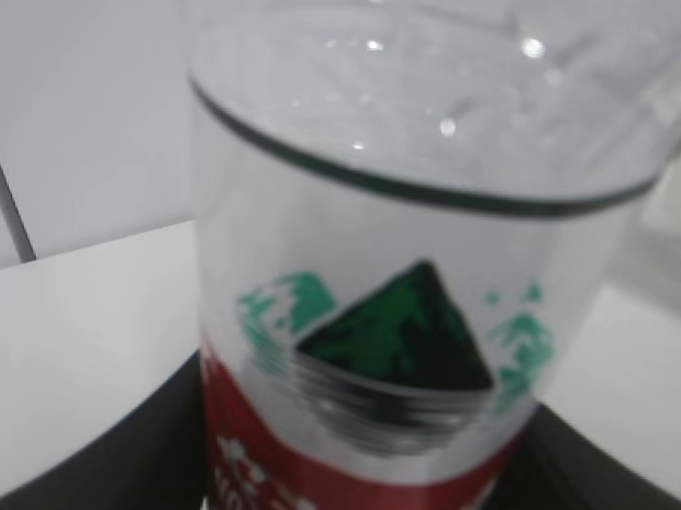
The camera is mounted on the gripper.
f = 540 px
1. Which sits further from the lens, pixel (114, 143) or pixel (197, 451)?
pixel (114, 143)
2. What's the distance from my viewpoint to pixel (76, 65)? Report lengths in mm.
272
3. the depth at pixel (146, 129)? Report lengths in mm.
306
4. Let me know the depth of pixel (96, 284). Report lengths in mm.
294
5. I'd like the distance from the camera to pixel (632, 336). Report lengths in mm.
261
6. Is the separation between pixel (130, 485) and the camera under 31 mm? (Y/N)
N
